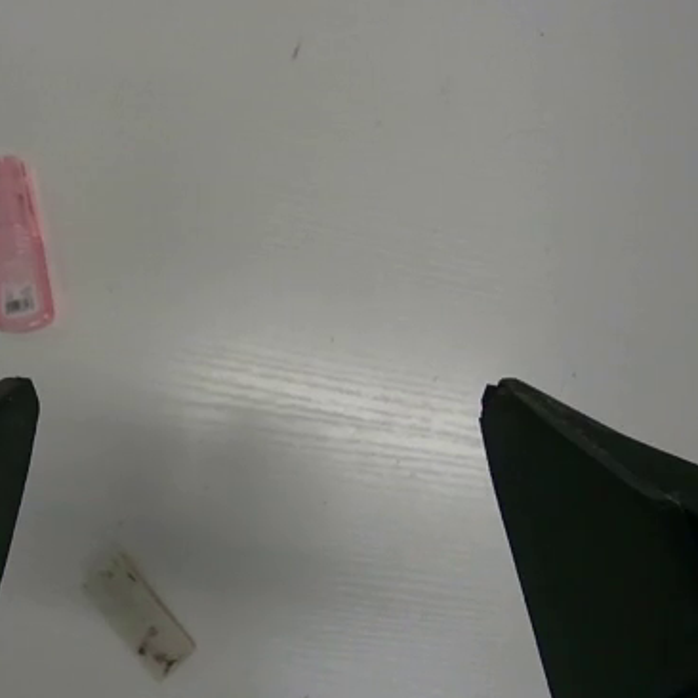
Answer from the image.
Would 0.038m of travel straight ahead put the fingertips short of the beige stick seen at [140, 615]? -> No
For the pink stick seen at [16, 245], the stationary target, which direction must the beige stick seen at [140, 615] be moved horizontally in the image? -> left
To get the beige stick seen at [140, 615] to the pink stick seen at [16, 245], which way does it have to go in the frame: down or up? -> up
